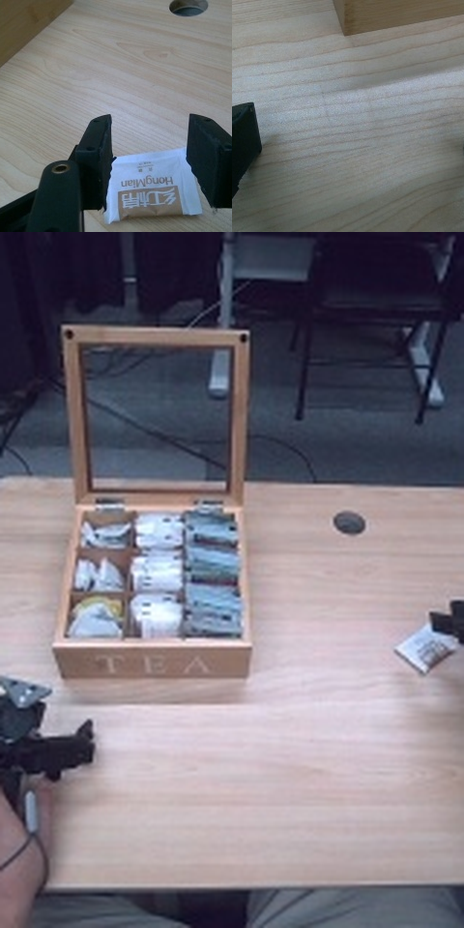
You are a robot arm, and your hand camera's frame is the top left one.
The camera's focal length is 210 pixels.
Measure the straight-line distance from the spot at (150,103) to the spot at (173,52).
A. 0.14 m
B. 0.07 m
B
Measure the straight-line distance from the spot at (96,139) to the spot at (205,157).
A. 0.04 m
B. 0.09 m
C. 0.21 m
D. 0.46 m
A
Measure the straight-line distance from the spot at (209,212) to the spot at (154,99).
A. 0.11 m
B. 0.05 m
A
How far into the scene is the spot at (205,157), counting from the camera?
A. 0.31 m
B. 0.08 m
C. 0.13 m
D. 0.20 m
B
Compute the depth of the spot at (154,99) in camera coordinates.
A. 0.20 m
B. 0.07 m
C. 0.12 m
A
Compute the depth of the spot at (173,52) in camera coordinates.
A. 0.23 m
B. 0.15 m
A
The spot at (150,103) further away than the spot at (209,212)?
A. Yes
B. No
A
